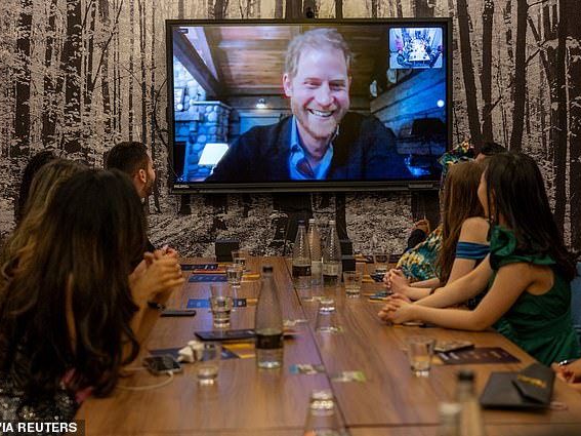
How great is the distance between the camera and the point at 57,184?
236 centimetres

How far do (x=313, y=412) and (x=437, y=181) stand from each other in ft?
15.6

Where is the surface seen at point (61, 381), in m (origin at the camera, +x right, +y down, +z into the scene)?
(-0.56, 0.40, 2.08)

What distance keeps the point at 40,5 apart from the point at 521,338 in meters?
4.44

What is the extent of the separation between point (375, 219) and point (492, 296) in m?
3.46

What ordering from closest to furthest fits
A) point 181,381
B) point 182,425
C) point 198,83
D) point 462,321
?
point 182,425 < point 181,381 < point 462,321 < point 198,83

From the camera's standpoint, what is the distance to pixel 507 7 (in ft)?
19.9

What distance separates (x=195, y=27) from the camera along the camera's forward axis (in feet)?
19.2

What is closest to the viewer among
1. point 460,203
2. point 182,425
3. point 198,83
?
point 182,425

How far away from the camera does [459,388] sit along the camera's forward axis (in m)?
1.05

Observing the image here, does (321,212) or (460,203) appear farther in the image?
(321,212)

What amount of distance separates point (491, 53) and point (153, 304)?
12.8 ft

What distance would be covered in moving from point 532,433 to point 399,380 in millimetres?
454

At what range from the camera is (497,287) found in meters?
2.70

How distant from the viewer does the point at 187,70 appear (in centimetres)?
587

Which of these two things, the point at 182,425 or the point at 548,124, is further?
the point at 548,124

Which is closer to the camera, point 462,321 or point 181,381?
point 181,381

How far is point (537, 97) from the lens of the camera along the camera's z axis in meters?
6.11

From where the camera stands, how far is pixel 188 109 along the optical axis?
5885 mm

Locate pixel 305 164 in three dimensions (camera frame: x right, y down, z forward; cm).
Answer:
(11, -38, 599)

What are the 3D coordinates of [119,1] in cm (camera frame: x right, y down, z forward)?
(-121, -153, 597)

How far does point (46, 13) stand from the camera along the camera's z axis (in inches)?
233

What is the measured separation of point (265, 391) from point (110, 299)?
0.44 meters
